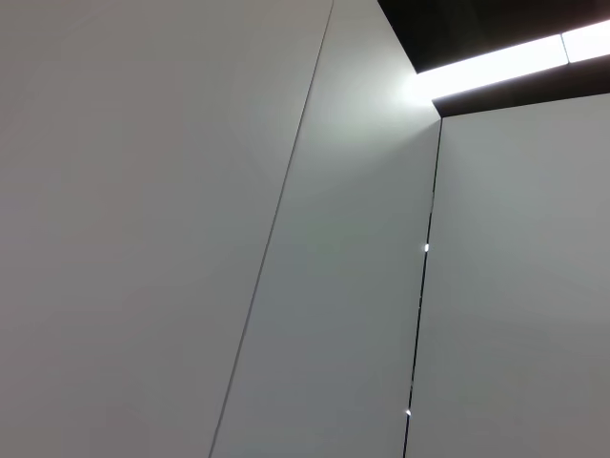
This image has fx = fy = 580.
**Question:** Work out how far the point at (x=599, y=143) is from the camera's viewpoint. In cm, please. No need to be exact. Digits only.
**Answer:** 95

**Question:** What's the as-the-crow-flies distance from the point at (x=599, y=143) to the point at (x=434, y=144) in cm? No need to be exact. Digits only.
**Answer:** 28

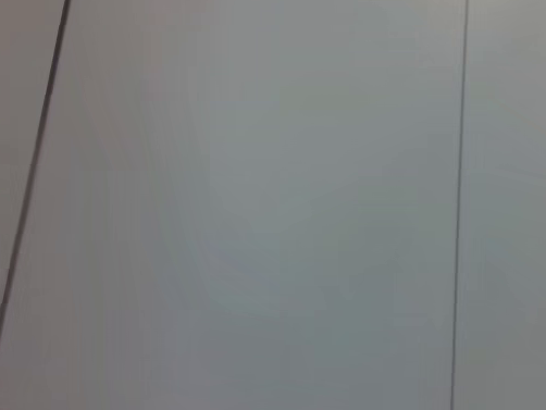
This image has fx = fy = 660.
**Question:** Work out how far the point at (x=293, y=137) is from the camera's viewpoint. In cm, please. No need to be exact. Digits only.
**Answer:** 52

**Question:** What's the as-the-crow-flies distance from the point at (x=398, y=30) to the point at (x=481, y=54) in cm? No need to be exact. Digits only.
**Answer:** 12

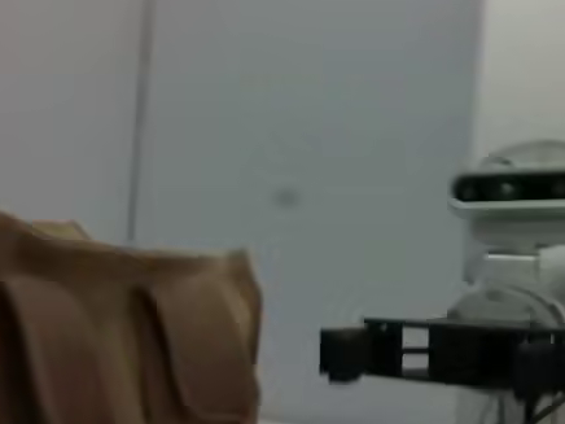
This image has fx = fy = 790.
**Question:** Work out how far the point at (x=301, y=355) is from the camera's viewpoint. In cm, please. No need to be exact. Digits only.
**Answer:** 92

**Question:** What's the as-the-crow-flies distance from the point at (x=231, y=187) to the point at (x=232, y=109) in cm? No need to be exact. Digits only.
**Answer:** 10

